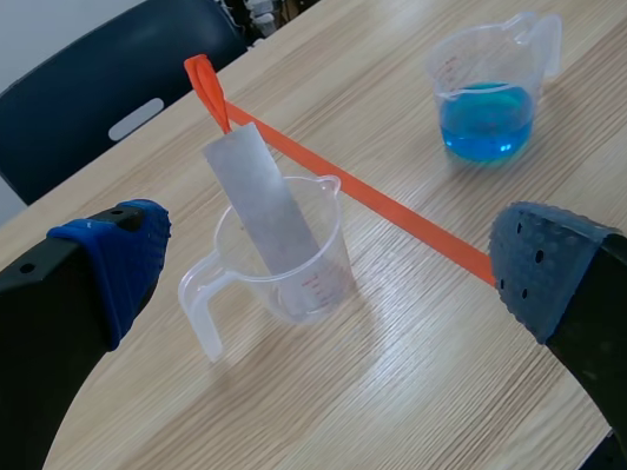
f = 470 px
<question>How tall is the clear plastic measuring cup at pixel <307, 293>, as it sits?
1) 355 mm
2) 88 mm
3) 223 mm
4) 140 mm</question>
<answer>2</answer>
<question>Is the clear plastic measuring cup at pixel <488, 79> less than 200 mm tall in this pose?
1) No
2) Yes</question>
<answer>2</answer>
